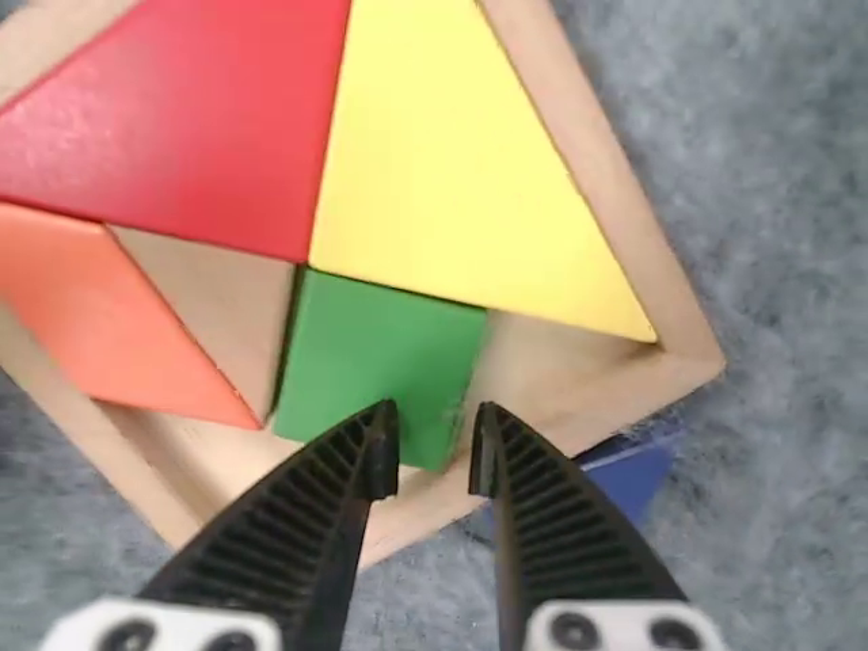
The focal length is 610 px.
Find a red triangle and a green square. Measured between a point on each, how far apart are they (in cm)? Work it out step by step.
Red triangle: pixel (182, 128), depth ≈ 10.8 cm
Green square: pixel (369, 345), depth ≈ 12.1 cm
Offset in the image plane ≈ 5.0 cm
Depth offset = 12.1 − 10.8 = 1.3 cm
Total distance = √(offset in the image plane² + depth offset²) = √(5.0² + 1.3²) = 5.2 cm
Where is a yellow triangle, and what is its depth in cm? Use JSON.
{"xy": [450, 200], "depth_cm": 11.3}
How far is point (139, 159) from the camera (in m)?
0.110
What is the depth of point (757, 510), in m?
0.146
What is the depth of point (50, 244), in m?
0.114
